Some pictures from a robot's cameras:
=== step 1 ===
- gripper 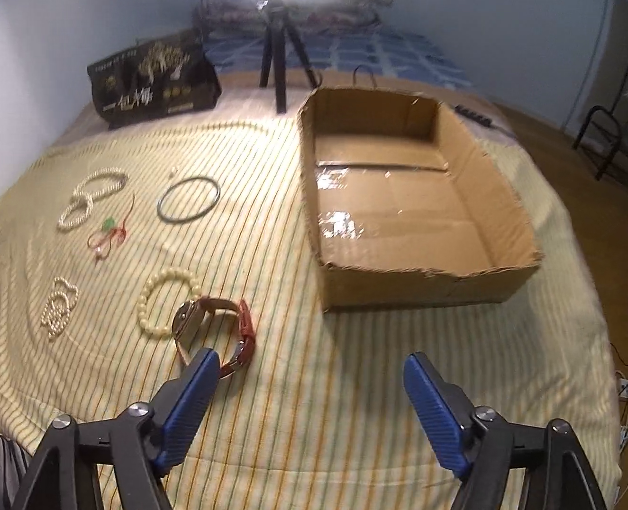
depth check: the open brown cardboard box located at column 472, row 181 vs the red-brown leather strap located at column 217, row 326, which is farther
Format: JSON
{"value": "open brown cardboard box"}

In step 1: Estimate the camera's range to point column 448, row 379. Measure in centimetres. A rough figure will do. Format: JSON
{"value_cm": 18}

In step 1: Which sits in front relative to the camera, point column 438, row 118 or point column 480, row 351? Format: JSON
{"value": "point column 480, row 351"}

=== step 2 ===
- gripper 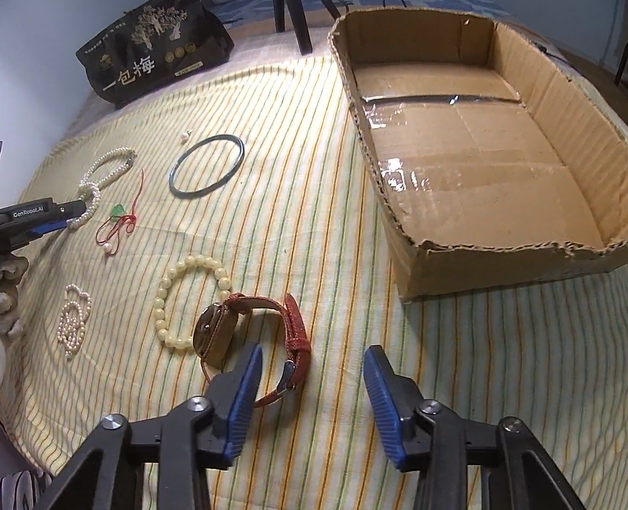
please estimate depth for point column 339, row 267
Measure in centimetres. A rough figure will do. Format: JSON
{"value_cm": 16}

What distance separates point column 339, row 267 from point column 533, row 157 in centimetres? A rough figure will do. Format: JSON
{"value_cm": 17}

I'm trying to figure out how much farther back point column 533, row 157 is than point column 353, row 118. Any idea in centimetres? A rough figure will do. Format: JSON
{"value_cm": 4}

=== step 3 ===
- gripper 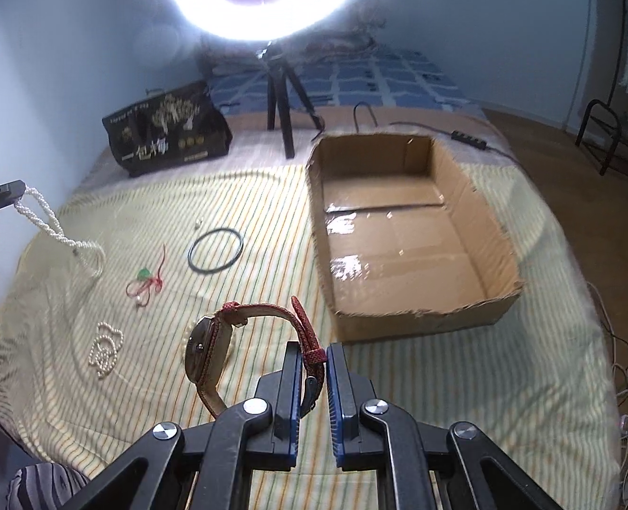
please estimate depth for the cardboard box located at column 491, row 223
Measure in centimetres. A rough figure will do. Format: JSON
{"value_cm": 25}

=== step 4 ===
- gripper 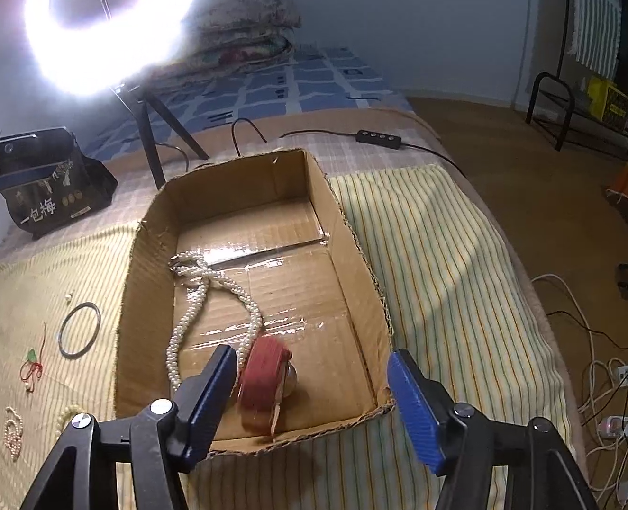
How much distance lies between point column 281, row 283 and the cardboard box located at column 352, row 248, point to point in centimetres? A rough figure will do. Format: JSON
{"value_cm": 8}

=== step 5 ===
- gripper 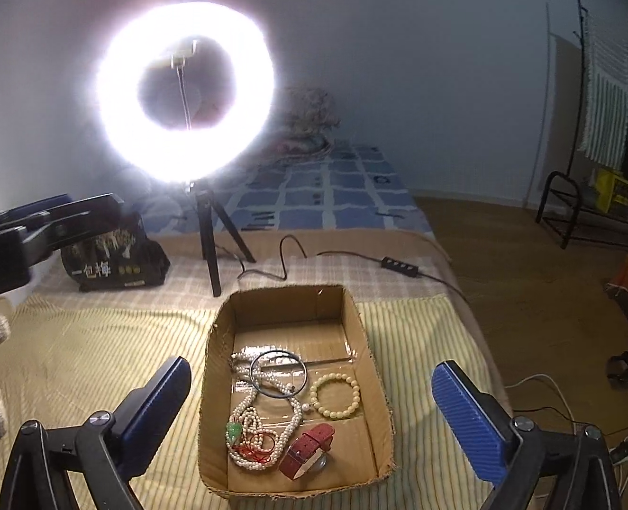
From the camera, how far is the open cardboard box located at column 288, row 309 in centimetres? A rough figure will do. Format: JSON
{"value_cm": 41}

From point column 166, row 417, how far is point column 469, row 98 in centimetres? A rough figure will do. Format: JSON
{"value_cm": 192}

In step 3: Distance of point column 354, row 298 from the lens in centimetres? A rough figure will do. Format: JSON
{"value_cm": 27}

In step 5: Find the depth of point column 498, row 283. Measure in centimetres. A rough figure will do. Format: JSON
{"value_cm": 102}

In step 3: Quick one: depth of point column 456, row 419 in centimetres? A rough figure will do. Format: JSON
{"value_cm": 19}

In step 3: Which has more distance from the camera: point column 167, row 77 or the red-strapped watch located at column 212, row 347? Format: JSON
{"value": "point column 167, row 77"}

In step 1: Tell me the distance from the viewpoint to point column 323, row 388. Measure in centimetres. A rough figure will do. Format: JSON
{"value_cm": 18}

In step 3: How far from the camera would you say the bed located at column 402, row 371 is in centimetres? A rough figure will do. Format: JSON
{"value_cm": 23}

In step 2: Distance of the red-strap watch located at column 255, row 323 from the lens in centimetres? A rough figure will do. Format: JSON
{"value_cm": 16}

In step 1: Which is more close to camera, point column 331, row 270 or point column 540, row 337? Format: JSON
{"value": "point column 331, row 270"}

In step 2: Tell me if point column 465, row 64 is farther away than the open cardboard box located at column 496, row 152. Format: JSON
{"value": true}

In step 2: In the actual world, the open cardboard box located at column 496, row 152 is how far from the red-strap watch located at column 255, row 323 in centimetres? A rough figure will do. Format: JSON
{"value_cm": 20}

